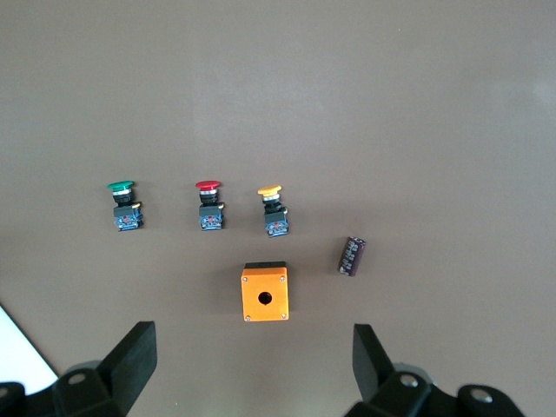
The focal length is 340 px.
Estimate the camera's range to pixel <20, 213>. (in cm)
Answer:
57.1 cm
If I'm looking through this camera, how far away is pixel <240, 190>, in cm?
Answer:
56.1 cm
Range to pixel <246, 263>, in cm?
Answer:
58.5 cm
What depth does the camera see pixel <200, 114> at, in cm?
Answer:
53.8 cm
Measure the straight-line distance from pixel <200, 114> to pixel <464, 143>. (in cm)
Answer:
43.1 cm
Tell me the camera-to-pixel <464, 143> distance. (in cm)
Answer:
54.5 cm
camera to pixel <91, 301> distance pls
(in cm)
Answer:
60.0 cm
